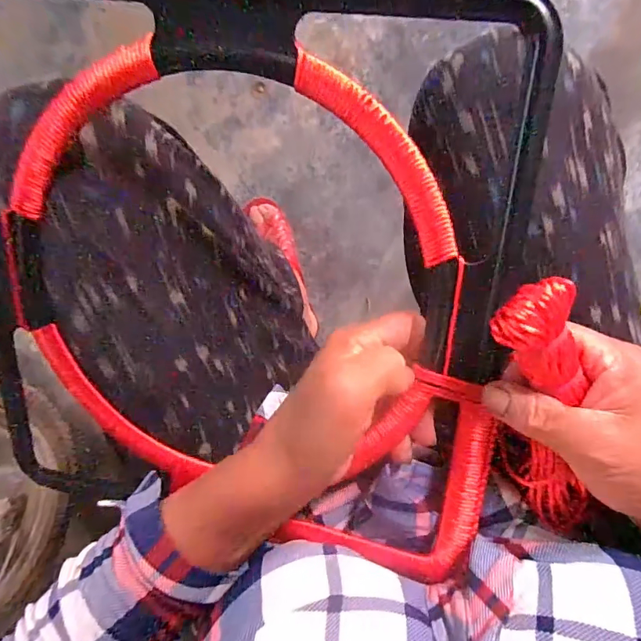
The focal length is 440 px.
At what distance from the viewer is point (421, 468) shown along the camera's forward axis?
0.28 meters

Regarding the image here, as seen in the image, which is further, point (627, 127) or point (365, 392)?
point (627, 127)

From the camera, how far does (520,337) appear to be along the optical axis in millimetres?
207

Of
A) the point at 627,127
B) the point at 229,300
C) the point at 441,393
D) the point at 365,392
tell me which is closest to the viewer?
the point at 365,392

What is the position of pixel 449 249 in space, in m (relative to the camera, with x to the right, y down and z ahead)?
(0.071, -0.038, 0.235)

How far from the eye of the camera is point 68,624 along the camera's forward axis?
0.26m

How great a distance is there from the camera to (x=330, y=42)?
2.231ft

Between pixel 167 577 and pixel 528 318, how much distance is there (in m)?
0.24

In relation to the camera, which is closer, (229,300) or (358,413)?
(358,413)

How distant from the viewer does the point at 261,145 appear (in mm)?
724

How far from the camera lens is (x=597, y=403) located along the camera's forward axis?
8.38 inches

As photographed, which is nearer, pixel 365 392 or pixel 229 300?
pixel 365 392

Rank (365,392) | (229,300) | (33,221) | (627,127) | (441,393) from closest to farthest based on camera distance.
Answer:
(365,392)
(441,393)
(33,221)
(229,300)
(627,127)

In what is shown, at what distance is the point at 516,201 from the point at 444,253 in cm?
7.9

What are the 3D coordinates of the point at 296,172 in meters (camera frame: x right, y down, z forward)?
(-0.033, -0.235, 0.721)

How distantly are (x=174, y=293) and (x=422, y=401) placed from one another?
178mm

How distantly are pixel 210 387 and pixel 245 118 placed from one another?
541mm

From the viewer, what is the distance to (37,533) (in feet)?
2.53

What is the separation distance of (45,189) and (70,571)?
229 millimetres

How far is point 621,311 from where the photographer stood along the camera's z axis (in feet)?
0.88

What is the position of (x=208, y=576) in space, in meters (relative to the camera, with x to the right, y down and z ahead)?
(-0.063, 0.150, 0.256)

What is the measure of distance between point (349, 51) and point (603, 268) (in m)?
0.58

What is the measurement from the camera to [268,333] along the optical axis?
36.1cm
